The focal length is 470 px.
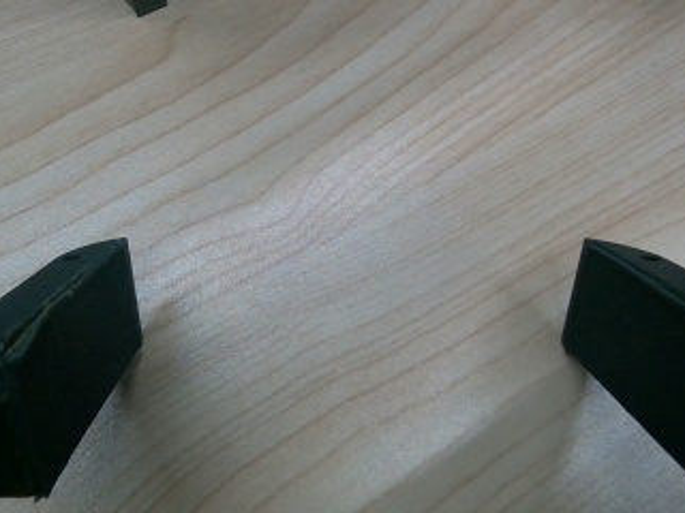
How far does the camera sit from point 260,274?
0.418 ft

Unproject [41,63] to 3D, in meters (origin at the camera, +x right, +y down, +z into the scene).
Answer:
(-0.104, -0.067, 0.154)

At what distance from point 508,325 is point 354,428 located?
1.94 inches

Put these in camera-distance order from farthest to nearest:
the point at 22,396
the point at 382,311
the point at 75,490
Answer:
the point at 382,311 > the point at 75,490 > the point at 22,396

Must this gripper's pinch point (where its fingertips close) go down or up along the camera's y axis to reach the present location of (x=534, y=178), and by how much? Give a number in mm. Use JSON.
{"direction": "up", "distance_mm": 32}

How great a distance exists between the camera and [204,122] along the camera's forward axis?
14.7 centimetres

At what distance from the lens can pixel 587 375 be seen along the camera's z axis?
12.3cm

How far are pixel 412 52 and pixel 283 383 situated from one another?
0.395ft

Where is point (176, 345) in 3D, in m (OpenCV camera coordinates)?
(-0.041, 0.022, 0.112)

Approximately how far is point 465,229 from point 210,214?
2.92 inches

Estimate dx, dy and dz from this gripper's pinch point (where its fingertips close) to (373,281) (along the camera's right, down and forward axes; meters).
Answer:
(0.006, -0.001, 0.016)

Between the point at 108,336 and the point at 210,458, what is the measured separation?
0.044 meters

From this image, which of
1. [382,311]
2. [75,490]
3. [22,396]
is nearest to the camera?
[22,396]

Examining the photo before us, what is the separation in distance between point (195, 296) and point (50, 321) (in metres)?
0.058

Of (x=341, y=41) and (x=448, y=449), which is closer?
(x=448, y=449)

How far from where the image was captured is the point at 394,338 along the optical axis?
4.96 inches

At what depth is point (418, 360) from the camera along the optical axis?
122mm

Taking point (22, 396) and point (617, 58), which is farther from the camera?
point (617, 58)

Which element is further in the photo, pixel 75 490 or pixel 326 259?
pixel 326 259

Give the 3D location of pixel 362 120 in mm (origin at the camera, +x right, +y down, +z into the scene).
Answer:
(6, -44, 150)

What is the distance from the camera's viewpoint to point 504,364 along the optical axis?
0.411 feet

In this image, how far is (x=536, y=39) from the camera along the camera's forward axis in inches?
6.68

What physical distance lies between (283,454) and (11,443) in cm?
6.4

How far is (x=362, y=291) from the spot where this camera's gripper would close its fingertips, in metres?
0.014

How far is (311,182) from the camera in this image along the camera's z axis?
14.1cm

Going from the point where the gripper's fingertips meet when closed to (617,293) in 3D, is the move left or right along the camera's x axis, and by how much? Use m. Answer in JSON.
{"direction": "right", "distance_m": 0.045}

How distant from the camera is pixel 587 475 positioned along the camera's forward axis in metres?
0.113
